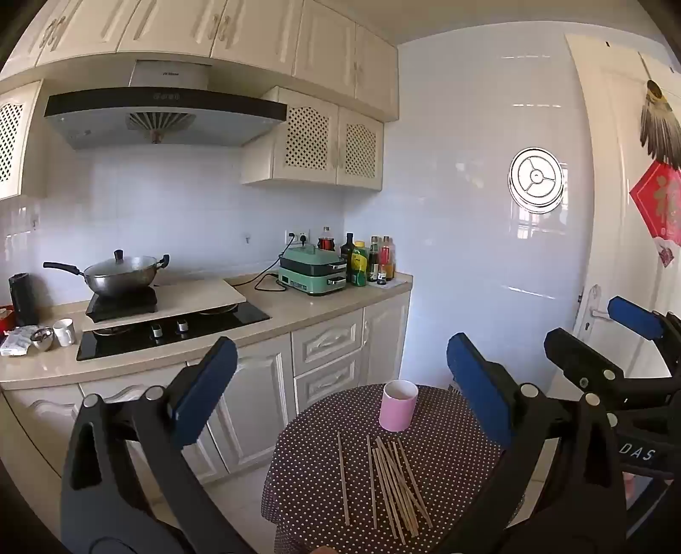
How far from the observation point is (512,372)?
106.1 cm

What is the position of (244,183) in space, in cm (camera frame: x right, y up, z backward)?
(-49.4, 40.8, -123.0)

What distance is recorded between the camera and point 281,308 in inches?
41.84

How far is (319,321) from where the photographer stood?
102.6cm

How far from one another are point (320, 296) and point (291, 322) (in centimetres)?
30.9

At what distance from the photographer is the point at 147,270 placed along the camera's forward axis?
28.53 inches

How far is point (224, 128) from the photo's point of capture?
86.9cm

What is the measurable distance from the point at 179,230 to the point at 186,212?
9.7 cm

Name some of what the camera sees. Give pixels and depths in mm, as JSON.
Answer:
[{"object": "kitchen counter", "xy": [298, 307], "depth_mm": 1082}, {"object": "pink cup", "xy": [398, 406], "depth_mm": 505}, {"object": "lidded wok", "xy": [119, 277], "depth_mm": 634}, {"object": "dark dotted cloth", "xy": [447, 460], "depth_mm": 411}, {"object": "green appliance", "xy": [313, 271], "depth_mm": 1182}]

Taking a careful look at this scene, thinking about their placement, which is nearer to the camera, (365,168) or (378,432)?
(378,432)

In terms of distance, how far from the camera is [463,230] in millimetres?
1222

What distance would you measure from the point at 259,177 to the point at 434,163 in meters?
0.896

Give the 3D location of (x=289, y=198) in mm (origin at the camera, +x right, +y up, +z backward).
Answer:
(-304, 379, -1483)

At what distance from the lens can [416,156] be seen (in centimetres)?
134.7

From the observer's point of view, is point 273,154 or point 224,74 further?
point 273,154

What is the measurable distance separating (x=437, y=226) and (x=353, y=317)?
0.650 meters

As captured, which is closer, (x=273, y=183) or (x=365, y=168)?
(x=273, y=183)

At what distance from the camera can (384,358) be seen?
1448 mm
